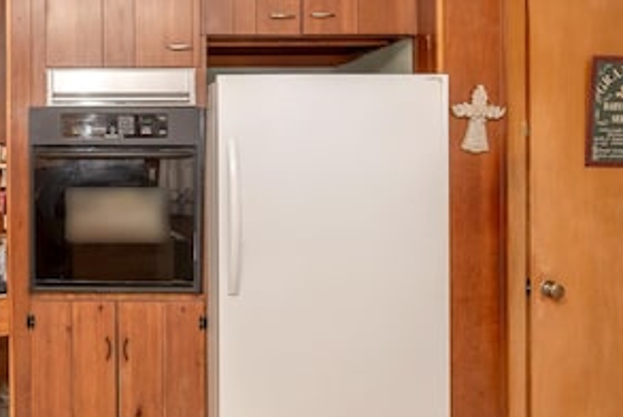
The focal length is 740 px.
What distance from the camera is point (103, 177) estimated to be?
9.38 feet

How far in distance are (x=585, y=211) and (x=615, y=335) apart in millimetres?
459

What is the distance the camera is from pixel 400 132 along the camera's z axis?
277 cm

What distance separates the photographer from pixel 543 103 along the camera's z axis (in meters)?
2.90

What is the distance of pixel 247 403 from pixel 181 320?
43 centimetres

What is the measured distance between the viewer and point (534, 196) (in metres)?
2.93

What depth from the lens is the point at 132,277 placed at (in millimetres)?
2949

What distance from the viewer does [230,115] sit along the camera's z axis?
8.76 feet

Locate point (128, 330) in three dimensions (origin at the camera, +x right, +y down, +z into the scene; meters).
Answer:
(-0.73, 0.49, 2.96)

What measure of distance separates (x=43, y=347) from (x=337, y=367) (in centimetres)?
115

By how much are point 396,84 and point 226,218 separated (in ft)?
2.56

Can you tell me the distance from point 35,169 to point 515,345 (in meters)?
1.92

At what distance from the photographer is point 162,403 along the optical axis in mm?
3016

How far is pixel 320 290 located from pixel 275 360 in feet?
0.98

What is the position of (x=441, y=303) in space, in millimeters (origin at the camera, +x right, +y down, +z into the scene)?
(448, 329, 2867)

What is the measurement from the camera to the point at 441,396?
2903mm

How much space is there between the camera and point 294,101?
270 cm

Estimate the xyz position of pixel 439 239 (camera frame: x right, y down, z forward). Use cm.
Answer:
(44, 10, 284)
